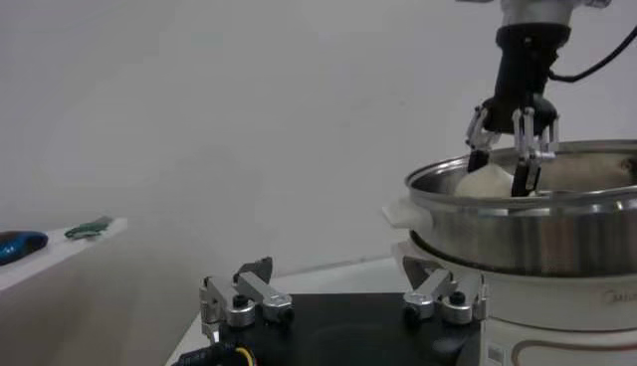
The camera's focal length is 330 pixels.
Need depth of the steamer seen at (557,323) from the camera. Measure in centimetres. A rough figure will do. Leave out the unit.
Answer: 29
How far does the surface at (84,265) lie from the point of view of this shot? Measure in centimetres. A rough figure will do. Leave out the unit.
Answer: 69
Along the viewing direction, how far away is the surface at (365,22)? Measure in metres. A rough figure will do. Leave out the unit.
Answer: 0.63
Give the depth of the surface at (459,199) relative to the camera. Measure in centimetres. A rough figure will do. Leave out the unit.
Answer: 32
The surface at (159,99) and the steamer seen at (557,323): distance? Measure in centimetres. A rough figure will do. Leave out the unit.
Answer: 70
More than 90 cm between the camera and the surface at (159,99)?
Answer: No.
